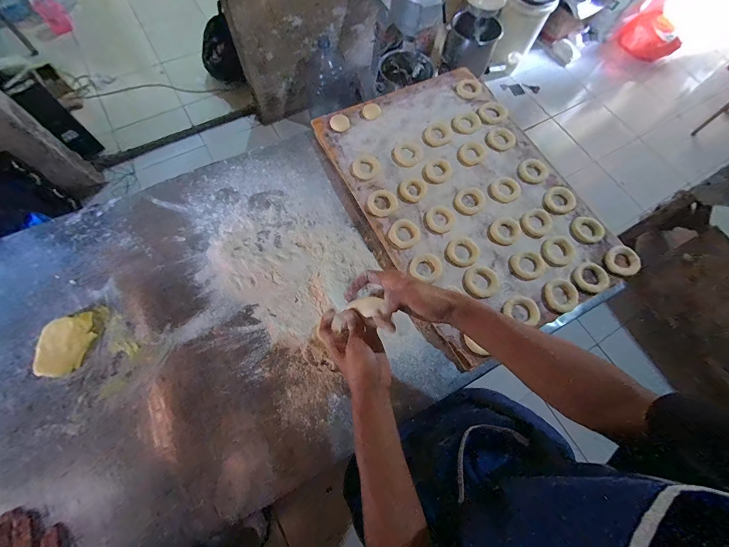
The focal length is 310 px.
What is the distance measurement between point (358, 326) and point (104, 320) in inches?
17.93

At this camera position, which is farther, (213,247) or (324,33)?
(324,33)

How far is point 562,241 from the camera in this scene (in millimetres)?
604

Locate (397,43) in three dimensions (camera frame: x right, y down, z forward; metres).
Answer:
(0.169, -1.183, 1.605)

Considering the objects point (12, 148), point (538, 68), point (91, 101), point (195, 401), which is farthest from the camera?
point (538, 68)

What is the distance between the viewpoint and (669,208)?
1.58 metres

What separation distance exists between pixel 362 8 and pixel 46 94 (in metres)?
1.58

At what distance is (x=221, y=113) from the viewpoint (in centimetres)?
185.2

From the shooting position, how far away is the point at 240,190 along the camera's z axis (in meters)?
0.66

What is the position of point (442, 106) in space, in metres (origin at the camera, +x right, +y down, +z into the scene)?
(0.181, -0.390, 0.728)

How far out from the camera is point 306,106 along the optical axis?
175.1cm

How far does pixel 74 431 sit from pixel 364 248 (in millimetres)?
557

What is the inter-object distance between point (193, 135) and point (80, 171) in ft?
1.87

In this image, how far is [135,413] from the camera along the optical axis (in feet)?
1.65

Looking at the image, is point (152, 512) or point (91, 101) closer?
point (152, 512)

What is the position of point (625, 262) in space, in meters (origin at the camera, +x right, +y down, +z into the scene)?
(0.504, -0.020, 0.601)

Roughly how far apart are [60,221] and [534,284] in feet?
3.02

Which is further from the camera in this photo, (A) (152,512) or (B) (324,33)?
(B) (324,33)

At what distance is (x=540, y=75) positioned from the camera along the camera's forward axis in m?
2.17

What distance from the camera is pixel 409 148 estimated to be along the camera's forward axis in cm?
67.9

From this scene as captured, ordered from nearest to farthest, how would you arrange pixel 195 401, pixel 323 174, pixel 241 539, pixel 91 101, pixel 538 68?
pixel 241 539 → pixel 195 401 → pixel 323 174 → pixel 91 101 → pixel 538 68

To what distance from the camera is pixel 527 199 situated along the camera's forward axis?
0.64 meters

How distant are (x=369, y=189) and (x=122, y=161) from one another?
1838 millimetres
